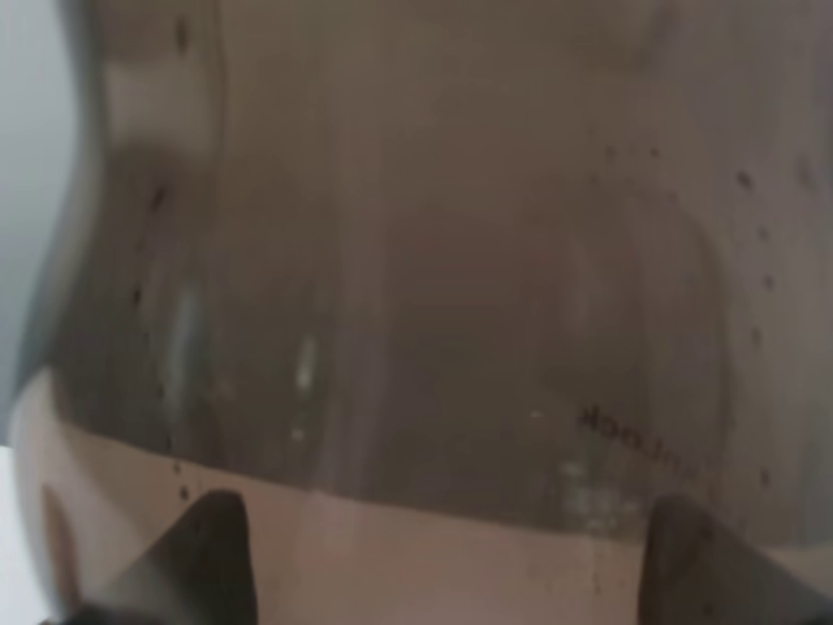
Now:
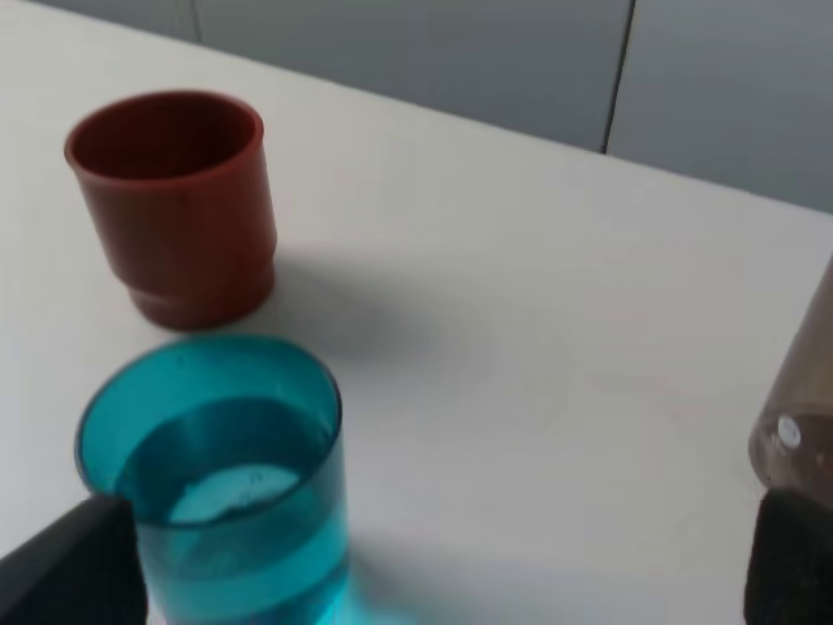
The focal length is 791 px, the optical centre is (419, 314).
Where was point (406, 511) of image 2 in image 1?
out of view
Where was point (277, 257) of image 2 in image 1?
out of view
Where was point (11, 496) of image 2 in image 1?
out of view
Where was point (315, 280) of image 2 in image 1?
out of view
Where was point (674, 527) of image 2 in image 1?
out of view
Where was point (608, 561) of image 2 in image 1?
out of view
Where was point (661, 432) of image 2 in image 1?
out of view
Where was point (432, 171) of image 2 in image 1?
out of view
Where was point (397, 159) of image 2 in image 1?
out of view
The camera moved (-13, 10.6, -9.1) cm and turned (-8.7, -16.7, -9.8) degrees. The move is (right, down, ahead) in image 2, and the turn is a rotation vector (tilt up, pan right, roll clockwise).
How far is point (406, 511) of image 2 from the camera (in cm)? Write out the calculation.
Same point in image 1: out of view, so can't triangulate
Depth ~ 29.9 cm
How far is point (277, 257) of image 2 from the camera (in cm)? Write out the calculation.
Same point in image 1: out of view, so can't triangulate
Depth ~ 40.6 cm
